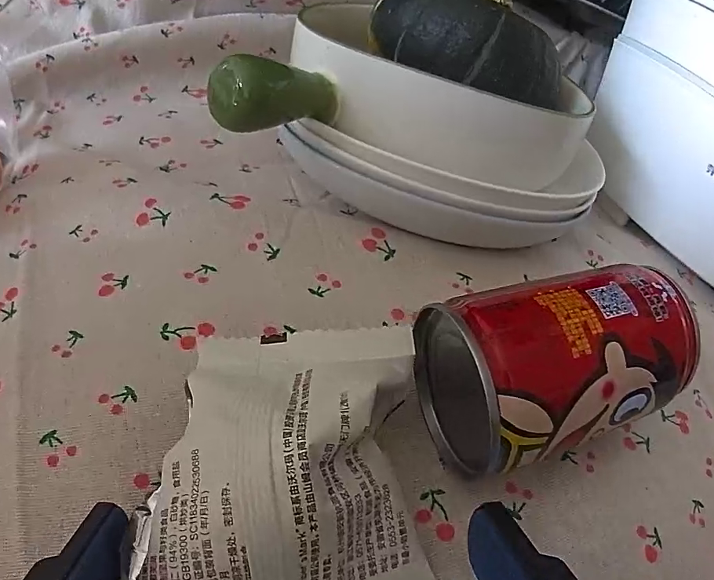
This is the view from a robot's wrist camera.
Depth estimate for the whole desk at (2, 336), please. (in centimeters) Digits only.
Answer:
13.6
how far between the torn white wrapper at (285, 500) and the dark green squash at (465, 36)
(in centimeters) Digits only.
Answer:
19.2
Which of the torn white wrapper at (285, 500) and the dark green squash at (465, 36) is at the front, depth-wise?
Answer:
torn white wrapper
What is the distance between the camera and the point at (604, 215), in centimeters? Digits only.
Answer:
29.2
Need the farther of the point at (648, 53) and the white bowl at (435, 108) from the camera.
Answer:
point at (648, 53)
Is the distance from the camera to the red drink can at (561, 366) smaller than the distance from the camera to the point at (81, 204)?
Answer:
yes
